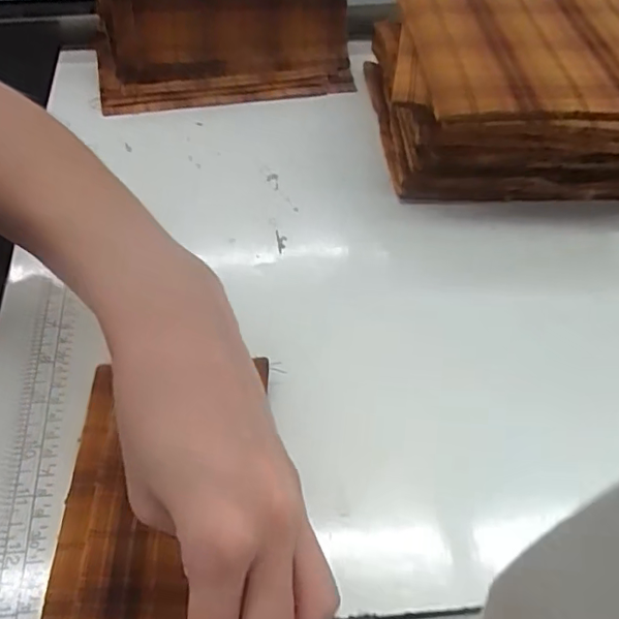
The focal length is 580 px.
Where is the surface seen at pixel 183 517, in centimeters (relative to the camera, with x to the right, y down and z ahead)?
(-4.0, 6.5, 17.8)

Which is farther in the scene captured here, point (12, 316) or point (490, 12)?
point (490, 12)

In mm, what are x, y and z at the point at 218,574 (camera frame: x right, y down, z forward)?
(-28, 82, 175)

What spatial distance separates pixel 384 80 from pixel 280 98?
8.8cm

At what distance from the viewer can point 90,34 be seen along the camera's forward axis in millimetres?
531

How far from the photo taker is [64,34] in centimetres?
55.6

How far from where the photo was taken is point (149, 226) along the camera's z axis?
9.36 inches

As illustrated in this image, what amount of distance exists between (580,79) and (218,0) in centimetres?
28.5

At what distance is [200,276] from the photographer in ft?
0.743

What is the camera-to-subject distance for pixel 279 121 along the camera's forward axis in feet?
1.561

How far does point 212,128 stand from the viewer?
46.0 cm

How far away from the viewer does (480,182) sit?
0.407 meters

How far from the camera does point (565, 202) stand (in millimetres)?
422

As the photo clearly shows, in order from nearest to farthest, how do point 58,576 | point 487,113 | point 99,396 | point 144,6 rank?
point 58,576, point 99,396, point 487,113, point 144,6

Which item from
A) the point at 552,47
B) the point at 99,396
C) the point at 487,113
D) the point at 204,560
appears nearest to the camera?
the point at 204,560

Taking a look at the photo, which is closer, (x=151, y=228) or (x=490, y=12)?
(x=151, y=228)

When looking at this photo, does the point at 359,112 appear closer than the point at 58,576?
No

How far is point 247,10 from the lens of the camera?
49.6 cm

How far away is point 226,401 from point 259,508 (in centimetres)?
3.8

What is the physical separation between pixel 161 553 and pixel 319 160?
0.312 metres

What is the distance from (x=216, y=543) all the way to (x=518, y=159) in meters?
0.325

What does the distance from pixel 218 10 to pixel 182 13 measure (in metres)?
0.030

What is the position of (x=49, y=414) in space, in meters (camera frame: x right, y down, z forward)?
(-0.132, 0.053, 0.281)
